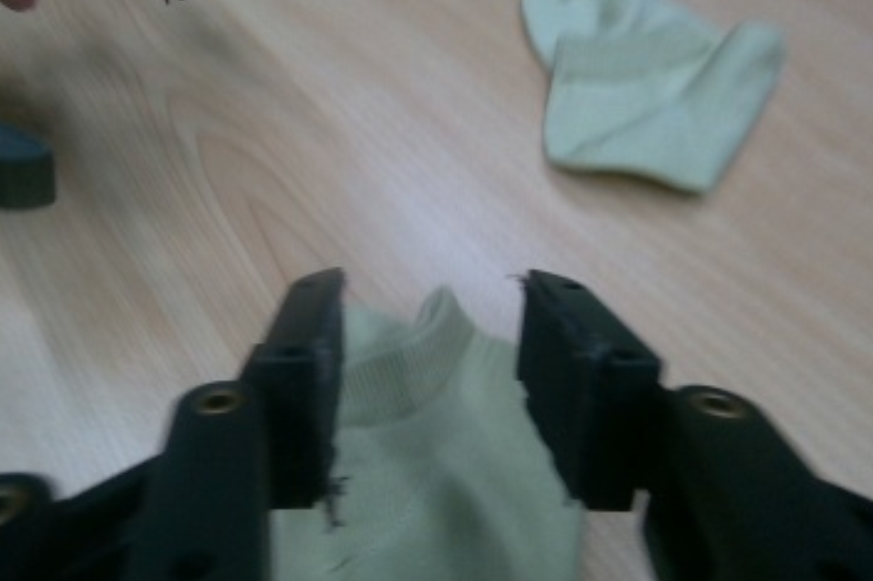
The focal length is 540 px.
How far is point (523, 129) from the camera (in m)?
0.210
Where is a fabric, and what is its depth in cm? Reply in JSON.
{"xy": [458, 520], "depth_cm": 14.6}
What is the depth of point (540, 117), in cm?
21.3
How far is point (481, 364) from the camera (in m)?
0.169
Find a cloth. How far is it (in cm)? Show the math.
Location: (664, 85)
Endpoints: (552, 71), (761, 110)
Apparent span = √((761 − 552)² + (110 − 71)²) = 213 px
True span ≈ 7.9 cm
Depth = focal length × true span ÷ apparent span = 540 × 7.9 ÷ 213 = 20.0 cm
